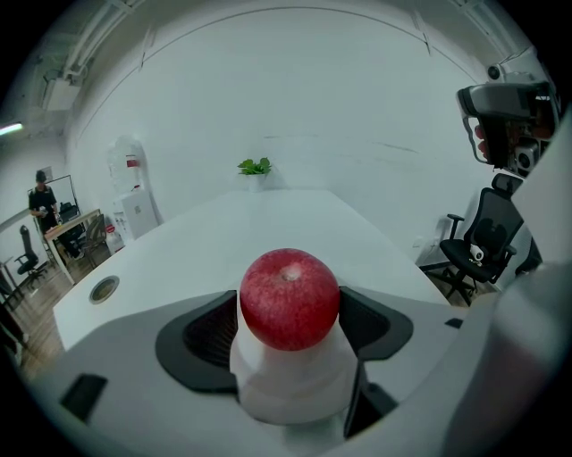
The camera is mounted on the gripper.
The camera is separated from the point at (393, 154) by 66.9 cm.
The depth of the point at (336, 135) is 66.9 cm.
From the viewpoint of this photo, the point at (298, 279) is 6.9 cm away.
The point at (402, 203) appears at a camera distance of 78.5 cm.
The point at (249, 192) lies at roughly 74.4 cm from the camera.
